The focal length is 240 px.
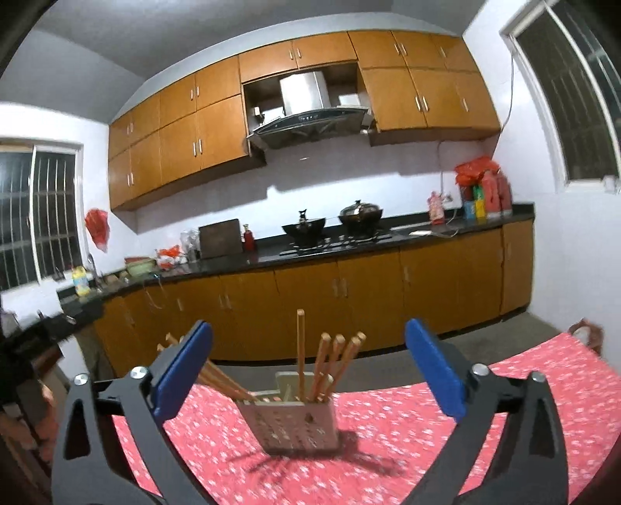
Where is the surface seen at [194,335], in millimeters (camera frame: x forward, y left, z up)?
(98, 54, -39)

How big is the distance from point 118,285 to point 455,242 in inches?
97.72

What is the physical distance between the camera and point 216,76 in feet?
4.768

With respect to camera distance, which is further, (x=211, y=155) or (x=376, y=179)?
(x=376, y=179)

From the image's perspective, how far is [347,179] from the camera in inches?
73.08

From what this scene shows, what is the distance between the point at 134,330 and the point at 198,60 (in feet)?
7.655

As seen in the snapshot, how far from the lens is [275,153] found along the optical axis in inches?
74.48

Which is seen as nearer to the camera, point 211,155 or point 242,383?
point 242,383

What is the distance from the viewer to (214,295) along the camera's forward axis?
1.511 metres

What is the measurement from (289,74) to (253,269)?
4.823 feet

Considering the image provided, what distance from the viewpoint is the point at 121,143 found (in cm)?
163.9

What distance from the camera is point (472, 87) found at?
1.249 m

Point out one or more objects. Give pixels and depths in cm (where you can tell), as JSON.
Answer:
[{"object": "red flowered cloth", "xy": [446, 420]}, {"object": "perforated pale utensil holder", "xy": [295, 427], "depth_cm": 26.7}]

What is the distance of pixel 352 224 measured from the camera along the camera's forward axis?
1.591m

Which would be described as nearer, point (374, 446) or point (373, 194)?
point (374, 446)

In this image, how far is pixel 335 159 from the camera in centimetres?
184.4

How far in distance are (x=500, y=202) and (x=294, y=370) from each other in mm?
1978

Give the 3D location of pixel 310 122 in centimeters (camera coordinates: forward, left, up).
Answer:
(141.1, -0.1, 84.7)
